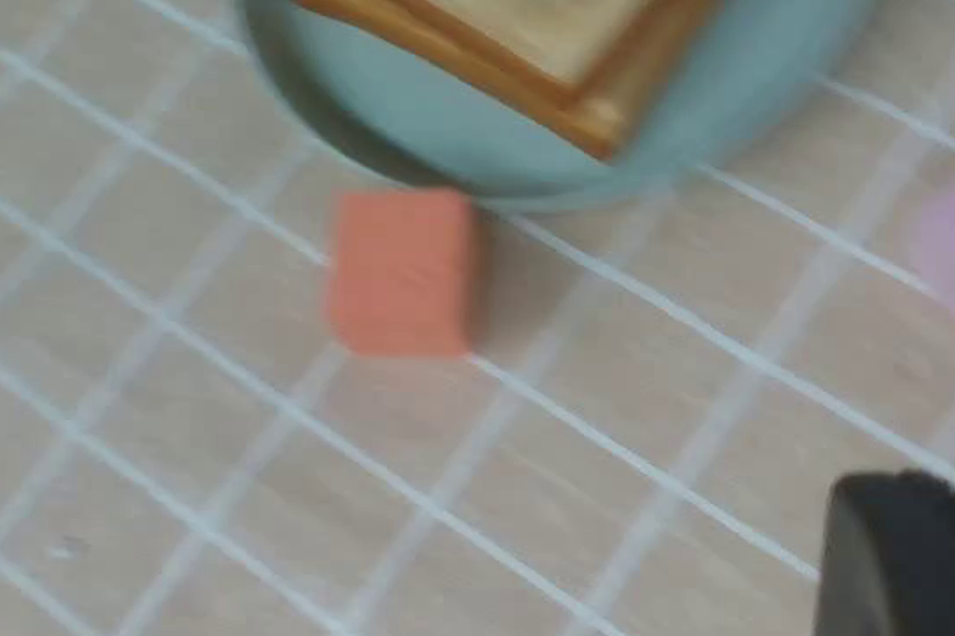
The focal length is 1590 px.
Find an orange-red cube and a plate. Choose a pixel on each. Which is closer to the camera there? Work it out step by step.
Orange-red cube: at (400, 289), depth ≈ 40.8 cm
Plate: at (422, 130), depth ≈ 46.1 cm
Comparison: 40.8 < 46.1
Closer to the camera: orange-red cube
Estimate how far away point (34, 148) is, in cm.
48.7
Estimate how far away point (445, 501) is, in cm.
41.7
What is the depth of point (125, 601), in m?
0.424
